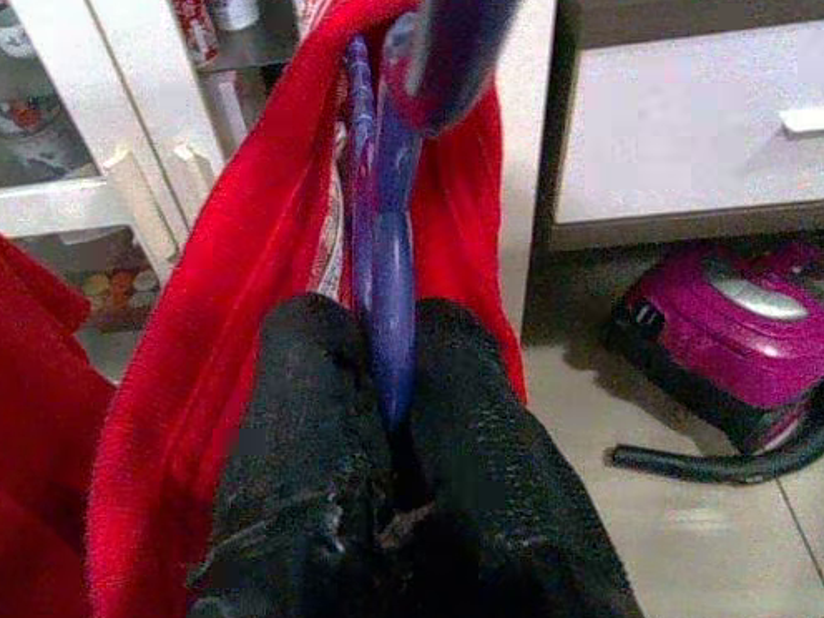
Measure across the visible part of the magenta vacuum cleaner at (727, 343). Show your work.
Physical span ≈ 29.3 cm
Edge pixels: (727, 250), (727, 482)
Span in pixels = 482 − 250 = 232 px
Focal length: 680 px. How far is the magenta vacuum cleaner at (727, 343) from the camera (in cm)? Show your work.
Distance from the camera = focal length × physical span ÷ span in pixels = 680 × 29.3 ÷ 232 = 85.9 cm
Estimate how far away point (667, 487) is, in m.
0.87
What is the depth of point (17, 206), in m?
0.73
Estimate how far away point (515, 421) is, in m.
0.07
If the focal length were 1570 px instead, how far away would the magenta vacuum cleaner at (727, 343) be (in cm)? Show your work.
Distance from the camera = focal length × physical span ÷ span in pixels = 1570 × 29.3 ÷ 232 = 198.3 cm
